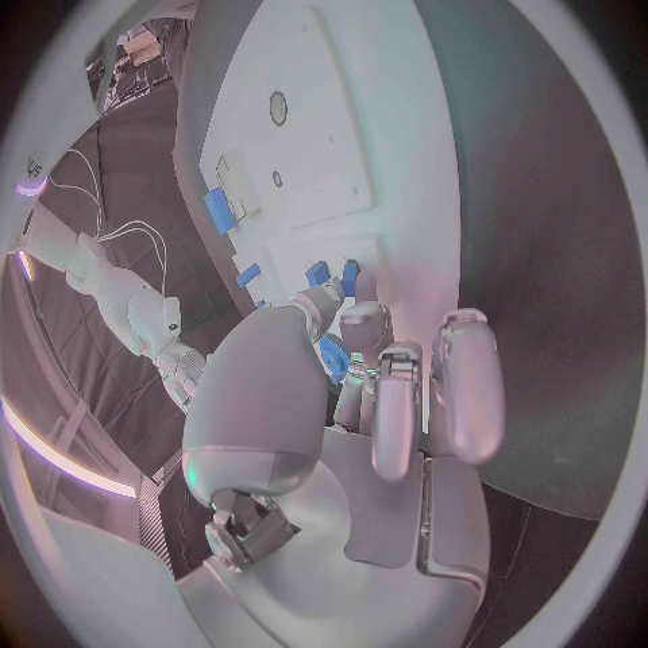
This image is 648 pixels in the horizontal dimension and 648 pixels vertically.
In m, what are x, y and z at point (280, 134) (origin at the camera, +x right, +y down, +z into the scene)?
(-0.040, -0.128, 0.118)

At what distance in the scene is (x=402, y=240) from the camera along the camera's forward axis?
0.368ft

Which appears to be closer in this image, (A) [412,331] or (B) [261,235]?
(A) [412,331]

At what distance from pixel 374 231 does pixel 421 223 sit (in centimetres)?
3.5

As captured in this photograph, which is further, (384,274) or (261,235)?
(261,235)

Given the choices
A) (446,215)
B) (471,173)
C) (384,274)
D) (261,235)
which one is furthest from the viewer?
(261,235)

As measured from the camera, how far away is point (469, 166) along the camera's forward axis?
6.4 centimetres

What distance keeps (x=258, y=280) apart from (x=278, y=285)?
6.0 cm

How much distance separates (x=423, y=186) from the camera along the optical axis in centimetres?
8.6

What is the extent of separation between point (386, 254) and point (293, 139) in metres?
0.103

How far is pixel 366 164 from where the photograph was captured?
0.096 meters

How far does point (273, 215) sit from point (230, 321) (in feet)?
4.108

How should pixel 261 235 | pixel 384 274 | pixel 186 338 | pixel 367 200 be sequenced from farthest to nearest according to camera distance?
pixel 186 338, pixel 261 235, pixel 384 274, pixel 367 200

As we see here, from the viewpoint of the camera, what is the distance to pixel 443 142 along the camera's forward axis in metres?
0.066

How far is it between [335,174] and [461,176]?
0.079m

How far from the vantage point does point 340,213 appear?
125mm

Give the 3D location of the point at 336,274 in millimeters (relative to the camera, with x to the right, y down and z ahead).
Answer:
(8, -37, 163)

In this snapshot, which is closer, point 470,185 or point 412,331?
point 470,185

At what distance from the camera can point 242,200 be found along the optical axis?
0.611 feet

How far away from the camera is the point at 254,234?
0.811 ft

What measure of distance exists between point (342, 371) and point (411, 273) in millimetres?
148

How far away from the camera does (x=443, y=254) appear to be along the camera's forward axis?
98 mm

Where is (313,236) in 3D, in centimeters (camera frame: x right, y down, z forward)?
(-1.3, -6.7, 16.5)
